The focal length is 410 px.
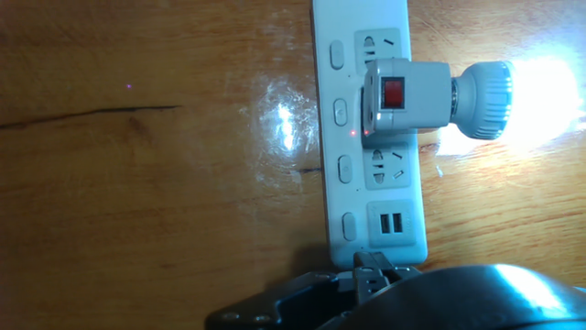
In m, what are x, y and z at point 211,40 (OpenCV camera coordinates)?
(-0.071, -0.103, 0.340)

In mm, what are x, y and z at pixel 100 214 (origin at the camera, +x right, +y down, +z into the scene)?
(-160, 38, 335)

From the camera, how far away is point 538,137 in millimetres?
334

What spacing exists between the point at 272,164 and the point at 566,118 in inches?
9.42

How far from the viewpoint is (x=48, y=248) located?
334 millimetres

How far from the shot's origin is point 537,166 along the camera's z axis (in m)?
0.333

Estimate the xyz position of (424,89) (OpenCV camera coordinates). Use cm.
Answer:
(7.4, -4.5, 24.4)

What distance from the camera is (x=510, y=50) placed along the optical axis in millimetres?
337

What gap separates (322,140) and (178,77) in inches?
5.17

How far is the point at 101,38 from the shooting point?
0.340 m

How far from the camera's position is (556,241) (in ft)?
1.084

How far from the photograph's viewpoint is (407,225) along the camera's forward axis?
302mm

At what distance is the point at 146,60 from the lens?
33.9 cm

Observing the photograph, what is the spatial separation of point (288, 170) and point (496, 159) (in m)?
0.167

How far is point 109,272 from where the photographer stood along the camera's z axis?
334mm

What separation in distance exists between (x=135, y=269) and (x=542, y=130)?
345mm

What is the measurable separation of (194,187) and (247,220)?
0.166 feet

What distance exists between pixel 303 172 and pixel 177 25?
0.159 meters
